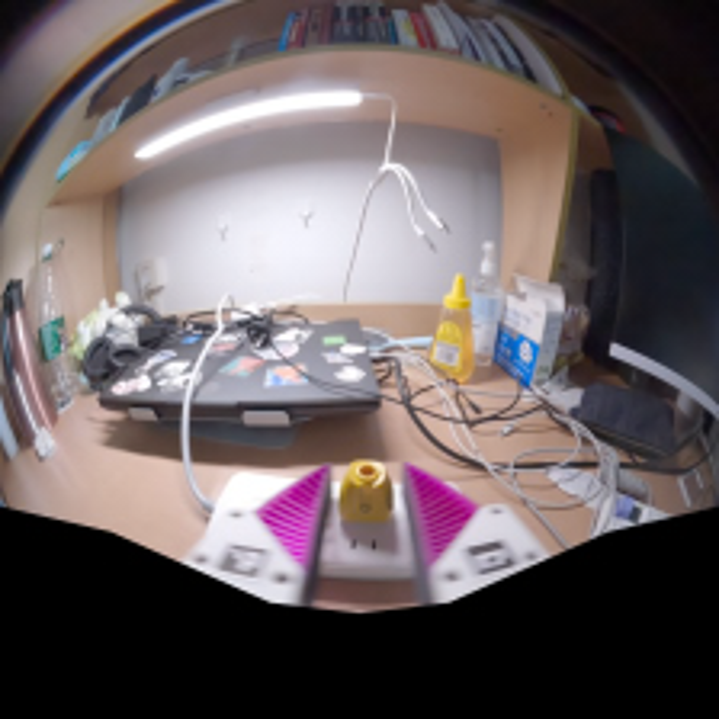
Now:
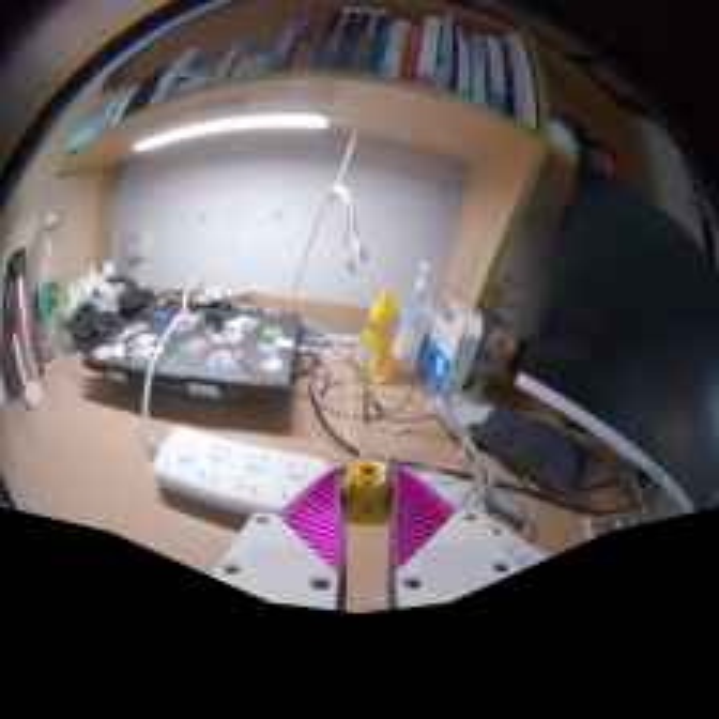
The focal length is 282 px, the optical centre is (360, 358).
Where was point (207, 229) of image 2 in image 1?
[229, 246]
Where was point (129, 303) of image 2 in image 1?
[151, 333]
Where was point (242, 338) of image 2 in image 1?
[299, 351]
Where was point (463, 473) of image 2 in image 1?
[586, 462]
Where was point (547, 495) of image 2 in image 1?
[652, 465]
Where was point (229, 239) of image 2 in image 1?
[257, 253]
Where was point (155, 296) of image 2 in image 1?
[181, 321]
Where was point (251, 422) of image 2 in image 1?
[333, 451]
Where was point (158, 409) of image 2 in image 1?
[203, 451]
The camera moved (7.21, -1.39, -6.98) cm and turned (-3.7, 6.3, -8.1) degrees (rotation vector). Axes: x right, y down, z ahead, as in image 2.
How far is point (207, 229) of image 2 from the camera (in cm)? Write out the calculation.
Match in image 1: (229, 246)
Lens distortion: too large to triangulate
Depth by eye ≈ 61.1 cm
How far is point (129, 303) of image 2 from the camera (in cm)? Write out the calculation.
Match in image 1: (151, 333)
Lens distortion: too large to triangulate
Depth by eye ≈ 43.4 cm
